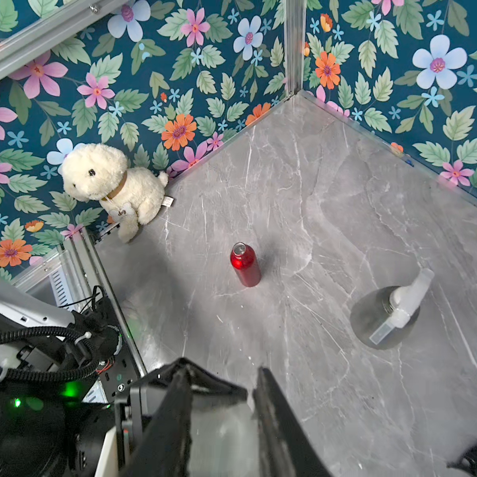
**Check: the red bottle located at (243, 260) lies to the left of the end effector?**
No.

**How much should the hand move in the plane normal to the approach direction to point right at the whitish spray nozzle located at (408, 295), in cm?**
The gripper should go 22.6 centimeters right and 11.6 centimeters down.

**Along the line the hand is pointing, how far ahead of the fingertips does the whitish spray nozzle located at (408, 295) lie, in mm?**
Looks like 193 millimeters.

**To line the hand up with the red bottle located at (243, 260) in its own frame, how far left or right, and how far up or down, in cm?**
The in-plane displacement from the gripper axis to the red bottle located at (243, 260) amounts to 4.8 centimeters right and 16.4 centimeters down.

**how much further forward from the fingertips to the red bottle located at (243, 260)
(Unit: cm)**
34.0 centimeters more.

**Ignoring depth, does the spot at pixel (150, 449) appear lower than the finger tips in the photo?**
Yes.

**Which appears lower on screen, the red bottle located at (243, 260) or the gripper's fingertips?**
The gripper's fingertips are lower in the photo.

